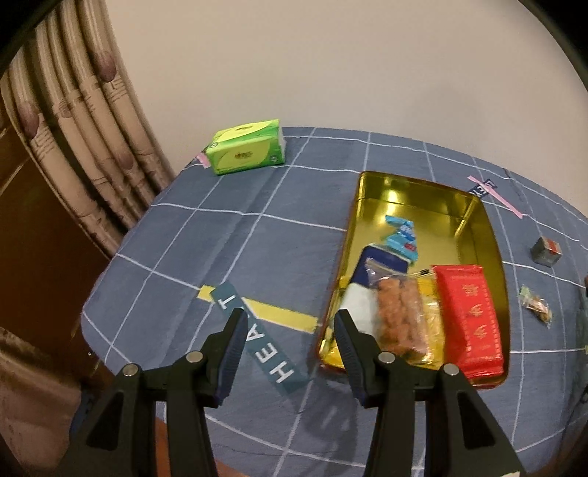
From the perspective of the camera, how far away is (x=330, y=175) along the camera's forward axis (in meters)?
0.34

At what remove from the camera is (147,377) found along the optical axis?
64mm

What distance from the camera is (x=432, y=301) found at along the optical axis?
165 mm

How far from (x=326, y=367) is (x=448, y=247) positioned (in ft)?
0.71

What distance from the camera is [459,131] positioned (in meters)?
0.33

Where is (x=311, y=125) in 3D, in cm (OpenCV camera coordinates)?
(5.0, -30.2, 47.0)

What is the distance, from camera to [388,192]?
276mm

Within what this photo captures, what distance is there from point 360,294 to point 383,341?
2.01 inches

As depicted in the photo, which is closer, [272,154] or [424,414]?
[424,414]

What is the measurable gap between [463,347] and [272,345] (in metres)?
0.17

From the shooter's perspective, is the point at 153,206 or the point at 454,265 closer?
the point at 454,265

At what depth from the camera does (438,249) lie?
0.767 feet

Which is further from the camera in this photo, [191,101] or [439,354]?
[191,101]

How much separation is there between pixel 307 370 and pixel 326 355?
1.50 inches

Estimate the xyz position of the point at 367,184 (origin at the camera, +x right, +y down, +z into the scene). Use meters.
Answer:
(0.102, -0.092, 0.277)

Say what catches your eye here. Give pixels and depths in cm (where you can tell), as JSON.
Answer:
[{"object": "gold tin", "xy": [352, 235]}, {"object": "red packet", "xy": [468, 316], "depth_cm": 13.3}, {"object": "blue candy", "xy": [402, 239], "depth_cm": 22.4}]

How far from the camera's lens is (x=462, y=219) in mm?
252

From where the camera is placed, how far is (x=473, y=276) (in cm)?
16.0
